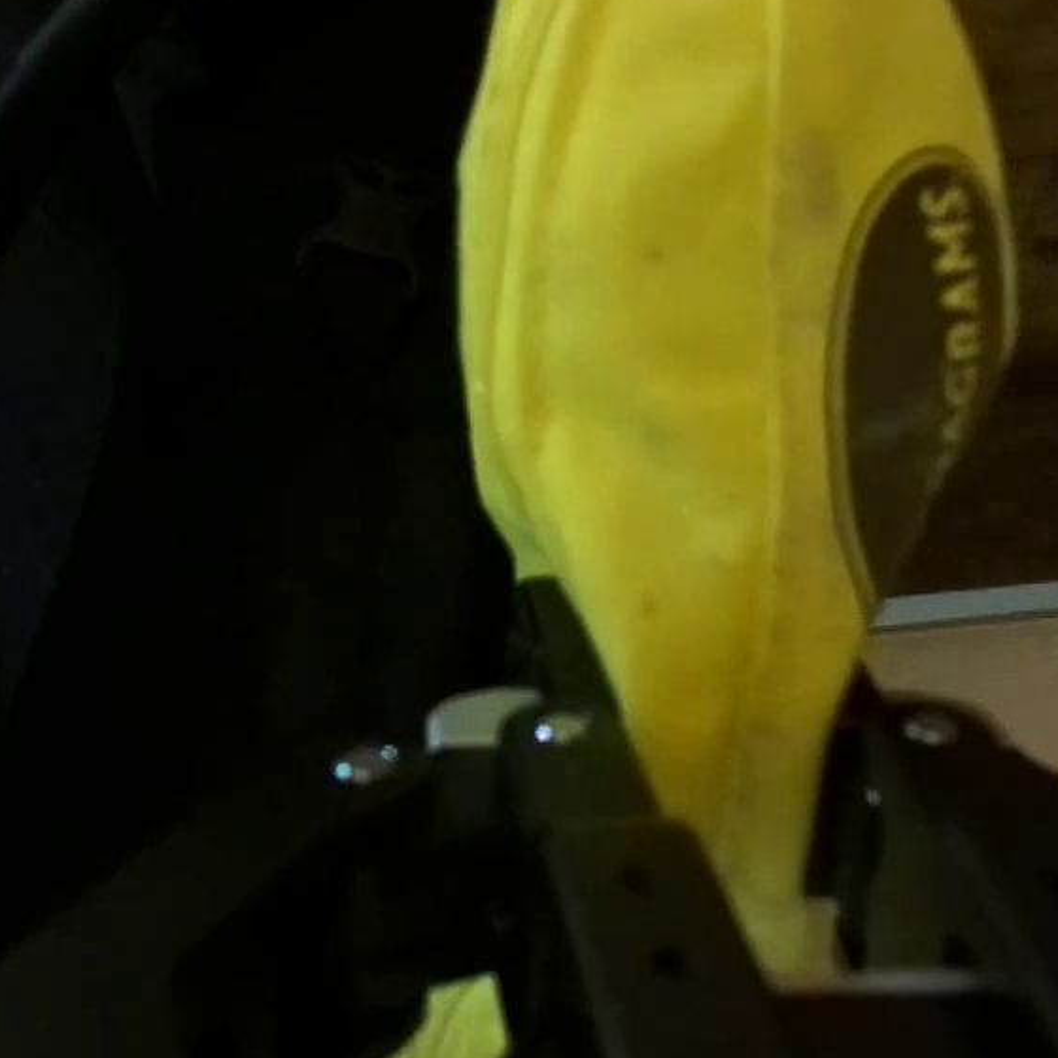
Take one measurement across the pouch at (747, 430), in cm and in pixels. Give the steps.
Actual size ≈ 4.8 cm
Edge pixels: (471, 430), (972, 430)
Size in pixels = 972 - 471 = 501 px
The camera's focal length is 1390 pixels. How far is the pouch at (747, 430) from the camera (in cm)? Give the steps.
Distance from the camera = focal length · actual size / size in pixels = 1390 · 4.8 / 501 = 13.3 cm
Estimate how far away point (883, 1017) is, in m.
0.09
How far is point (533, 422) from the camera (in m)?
0.14
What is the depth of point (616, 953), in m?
0.09
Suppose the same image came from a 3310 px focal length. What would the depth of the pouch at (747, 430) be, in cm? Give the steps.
Distance from the camera = focal length · actual size / size in pixels = 3310 · 4.8 / 501 = 31.7 cm
